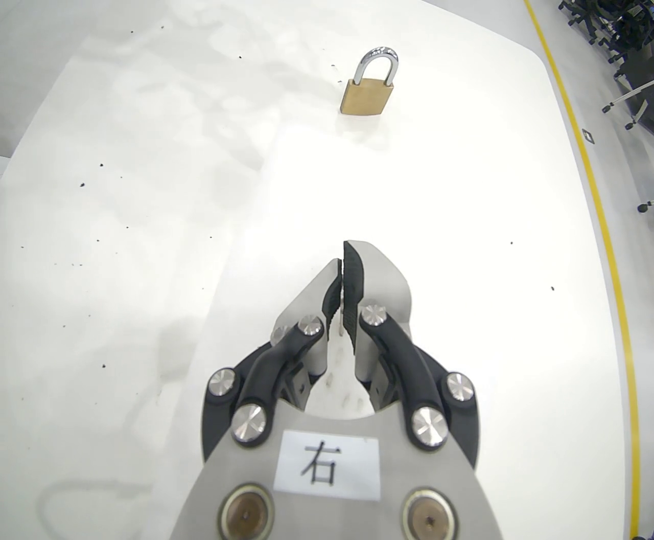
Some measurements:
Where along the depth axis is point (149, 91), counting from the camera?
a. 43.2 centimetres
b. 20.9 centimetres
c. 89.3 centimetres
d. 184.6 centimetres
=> b. 20.9 centimetres
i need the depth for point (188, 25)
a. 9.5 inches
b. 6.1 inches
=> a. 9.5 inches
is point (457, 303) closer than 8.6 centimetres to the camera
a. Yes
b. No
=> b. No
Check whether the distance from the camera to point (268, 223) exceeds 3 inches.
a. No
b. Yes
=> b. Yes
